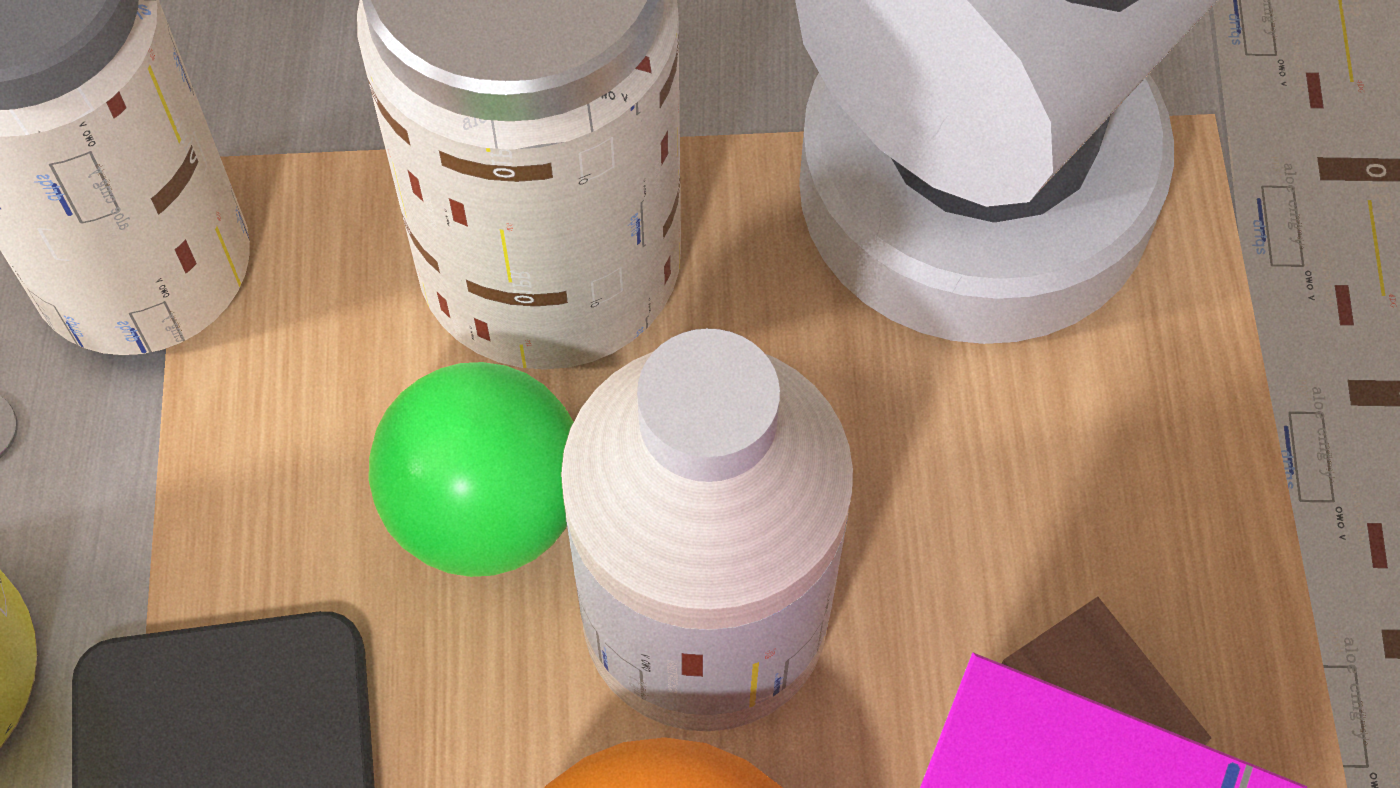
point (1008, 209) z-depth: 55.2 cm
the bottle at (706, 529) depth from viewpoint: 43.5 cm
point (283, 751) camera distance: 51.8 cm
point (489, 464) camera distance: 50.3 cm
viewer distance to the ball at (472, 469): 50.3 cm
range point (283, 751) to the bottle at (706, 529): 15.1 cm
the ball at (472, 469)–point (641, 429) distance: 8.8 cm
